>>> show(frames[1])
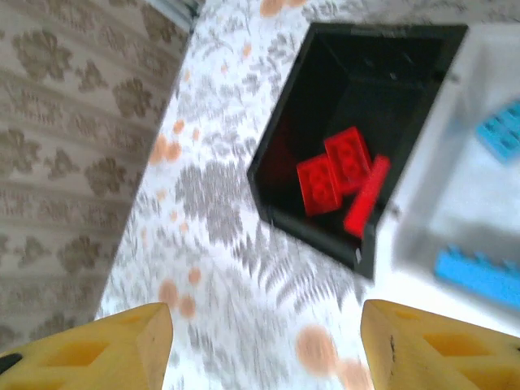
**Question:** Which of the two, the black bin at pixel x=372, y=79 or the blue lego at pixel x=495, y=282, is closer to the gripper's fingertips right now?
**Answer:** blue lego

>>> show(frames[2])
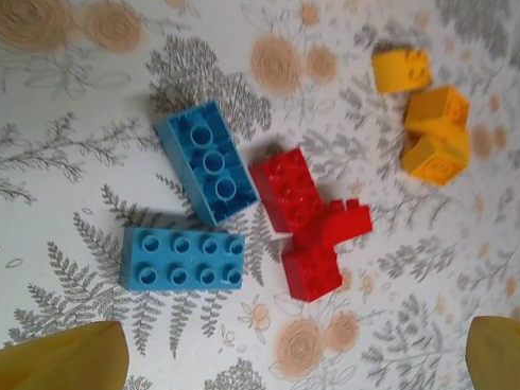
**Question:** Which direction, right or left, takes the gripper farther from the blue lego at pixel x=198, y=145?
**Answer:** right

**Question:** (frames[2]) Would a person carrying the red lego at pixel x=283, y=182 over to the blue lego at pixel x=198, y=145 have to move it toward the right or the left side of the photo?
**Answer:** left

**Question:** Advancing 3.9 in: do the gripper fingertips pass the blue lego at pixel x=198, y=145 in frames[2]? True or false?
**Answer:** false

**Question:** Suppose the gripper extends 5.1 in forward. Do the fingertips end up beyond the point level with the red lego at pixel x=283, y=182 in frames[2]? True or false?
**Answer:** false

